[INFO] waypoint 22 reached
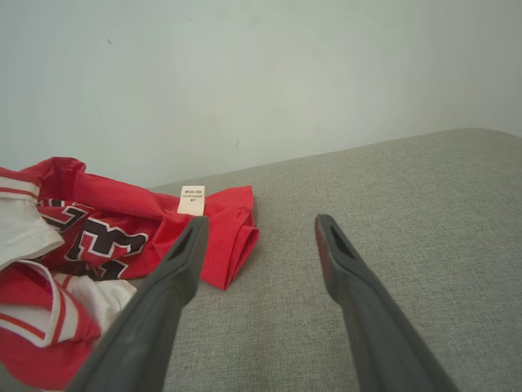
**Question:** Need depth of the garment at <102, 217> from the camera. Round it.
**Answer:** Close to 10 in.

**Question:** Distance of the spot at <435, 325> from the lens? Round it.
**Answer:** 6 in or so.

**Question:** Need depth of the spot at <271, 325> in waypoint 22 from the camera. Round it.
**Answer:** 7 in from the camera.

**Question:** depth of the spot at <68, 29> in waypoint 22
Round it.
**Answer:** 19 in from the camera.

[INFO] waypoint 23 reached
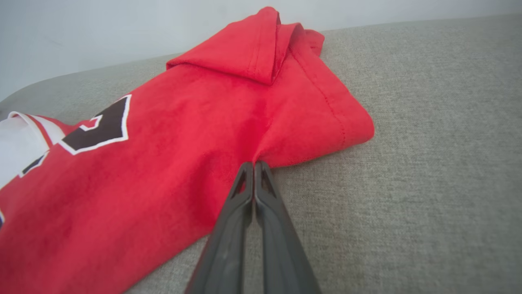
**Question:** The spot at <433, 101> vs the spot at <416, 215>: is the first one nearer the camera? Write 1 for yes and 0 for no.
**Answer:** 0

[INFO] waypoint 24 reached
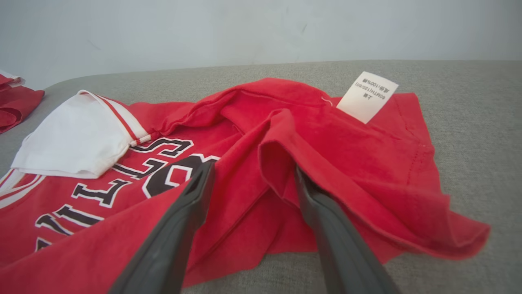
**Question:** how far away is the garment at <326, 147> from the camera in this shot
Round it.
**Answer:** I'd say 5 in.

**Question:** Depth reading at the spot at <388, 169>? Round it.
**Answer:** Somewhere near 5 in.

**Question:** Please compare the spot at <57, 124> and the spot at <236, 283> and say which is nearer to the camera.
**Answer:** The spot at <236, 283>, I think.

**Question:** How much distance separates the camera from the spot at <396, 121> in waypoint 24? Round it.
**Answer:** Around 6 in.

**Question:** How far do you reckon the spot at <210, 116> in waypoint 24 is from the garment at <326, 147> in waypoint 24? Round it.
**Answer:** About 4 in apart.

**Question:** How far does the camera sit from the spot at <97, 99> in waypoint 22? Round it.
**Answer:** I'd say 21 in.

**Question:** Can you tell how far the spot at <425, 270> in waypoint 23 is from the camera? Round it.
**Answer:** About 3 in.

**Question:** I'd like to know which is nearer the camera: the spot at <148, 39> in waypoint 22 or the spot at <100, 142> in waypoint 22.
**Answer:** The spot at <148, 39> in waypoint 22 is the nearer one.

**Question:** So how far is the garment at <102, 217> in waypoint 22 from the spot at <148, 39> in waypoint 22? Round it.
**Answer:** About 15 in.

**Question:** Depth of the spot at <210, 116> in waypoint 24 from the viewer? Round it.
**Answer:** Close to 7 in.

